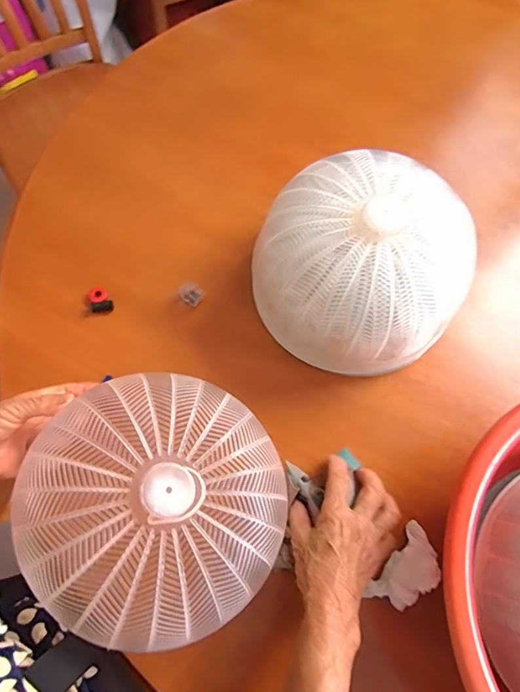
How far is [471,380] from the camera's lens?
55.0 centimetres

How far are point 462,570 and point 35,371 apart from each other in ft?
1.582

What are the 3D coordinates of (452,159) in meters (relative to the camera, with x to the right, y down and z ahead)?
(0.310, -0.299, 0.719)

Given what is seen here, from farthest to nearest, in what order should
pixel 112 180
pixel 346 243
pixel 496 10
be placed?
pixel 496 10, pixel 112 180, pixel 346 243

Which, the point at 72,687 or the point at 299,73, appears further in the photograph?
the point at 299,73

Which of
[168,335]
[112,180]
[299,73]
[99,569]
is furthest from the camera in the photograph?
[299,73]

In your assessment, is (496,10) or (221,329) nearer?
(221,329)

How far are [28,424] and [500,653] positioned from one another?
0.472 m

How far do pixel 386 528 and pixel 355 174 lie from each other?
34.9 cm

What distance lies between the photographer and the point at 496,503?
43.6 cm

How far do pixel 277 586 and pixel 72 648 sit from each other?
19.7cm

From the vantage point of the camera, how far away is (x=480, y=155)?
2.414 feet

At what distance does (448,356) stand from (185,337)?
330 millimetres

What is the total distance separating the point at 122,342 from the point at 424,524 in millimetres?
398

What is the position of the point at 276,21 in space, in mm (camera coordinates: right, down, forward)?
(28, -558, 769)

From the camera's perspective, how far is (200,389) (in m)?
0.407

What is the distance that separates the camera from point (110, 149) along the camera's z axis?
0.621 m

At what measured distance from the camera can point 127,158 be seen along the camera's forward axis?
0.623m

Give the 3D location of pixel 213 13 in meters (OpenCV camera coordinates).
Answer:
(-0.081, -0.581, 0.782)

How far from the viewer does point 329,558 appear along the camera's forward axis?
373 millimetres

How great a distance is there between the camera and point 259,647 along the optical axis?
0.433 metres

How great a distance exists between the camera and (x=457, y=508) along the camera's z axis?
14.99 inches

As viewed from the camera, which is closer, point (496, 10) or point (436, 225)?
point (436, 225)
